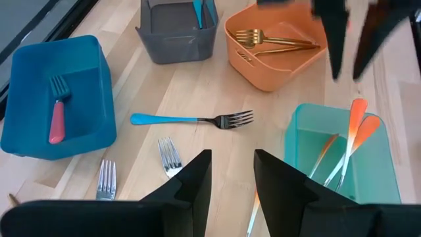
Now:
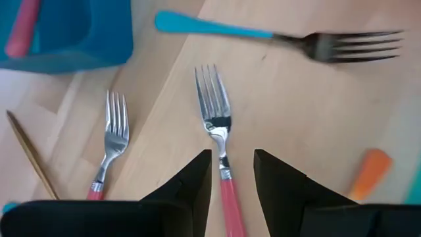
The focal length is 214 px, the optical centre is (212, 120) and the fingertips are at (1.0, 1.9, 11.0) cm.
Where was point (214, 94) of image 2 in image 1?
[170, 152]
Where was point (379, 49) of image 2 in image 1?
[246, 118]
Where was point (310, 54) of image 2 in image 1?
[218, 126]
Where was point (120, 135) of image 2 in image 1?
[109, 192]
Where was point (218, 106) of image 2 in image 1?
[173, 158]
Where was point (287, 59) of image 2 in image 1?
[208, 130]
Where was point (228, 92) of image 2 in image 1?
[178, 151]
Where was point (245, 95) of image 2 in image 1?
[188, 152]
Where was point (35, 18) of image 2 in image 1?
[63, 120]
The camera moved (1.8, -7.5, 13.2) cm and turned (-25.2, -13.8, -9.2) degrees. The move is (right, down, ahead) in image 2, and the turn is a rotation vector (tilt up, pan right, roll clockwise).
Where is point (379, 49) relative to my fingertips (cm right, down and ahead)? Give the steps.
Same point in image 1: (246, 118)
Lens distortion: small
Corrected for the turn = (246, 118) rotated by (25.2, 13.8, 9.2) degrees = (318, 24)
Parallax in x = 318 - 379 = -61 px
Pixels from centre = 318 - 212 = 106 px
Depth = (focal length * move right - pixels from centre * move ahead) / parallax = (214 * 1.8 - 106 * 13.2) / (-61) = (385.2 - 1399.2) / (-61) = -1014 / (-61) = 16.6 cm
Right of the camera ≈ 13.1 cm
Down from the camera ≈ -5.7 cm
Offset = (right, down, depth) - fingertips = (13.1, -5.7, 16.6) - (1.0, 1.9, 11.0) = (12.1, -7.6, 5.6) cm
Between the fingers? no
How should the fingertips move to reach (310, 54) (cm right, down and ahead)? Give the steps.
Same point in image 1: (218, 126)
Lens distortion: small
Corrected for the turn = (218, 126) rotated by (25.2, 13.8, 9.2) degrees = (282, 30)
Parallax in x = 282 - 310 = -28 px
Pixels from centre = 282 - 212 = 70 px
Depth = (focal length * move right - pixels from centre * move ahead) / parallax = (214 * 1.8 - 70 * 13.2) / (-28) = (385.2 - 924) / (-28) = -538.8 / (-28) = 19.2 cm
Right of the camera = (x - centre x) * depth / focal length = (310 - 212) * 19.2 / 214 = 8.8 cm
Down from the camera = (y - centre y) * depth / focal length = (54 - 120) * 19.2 / 214 = -5.9 cm
Offset = (right, down, depth) - fingertips = (8.8, -5.9, 19.2) - (1.0, 1.9, 11.0) = (7.8, -7.8, 8.2) cm
Between the fingers? no
